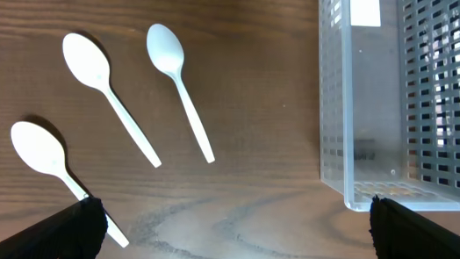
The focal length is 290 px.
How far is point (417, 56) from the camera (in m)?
0.322
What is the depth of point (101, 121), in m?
0.309
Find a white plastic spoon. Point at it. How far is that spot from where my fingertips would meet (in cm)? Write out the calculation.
Where the fingertips would meet: pixel (231, 213), depth ≈ 9.5 cm
White plastic spoon: pixel (85, 59), depth ≈ 30.4 cm
Ahead = object depth - fingertip depth = 30.4 - 9.5 = 20.9 cm
Right of the fingertips ≈ -15.9 cm
Down from the fingertips ≈ -9.1 cm
Total distance = √(ahead² + right² + down²) = √(20.9² + (-15.9)² + (-9.1)²) = 27.8 cm
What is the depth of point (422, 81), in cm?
31.5
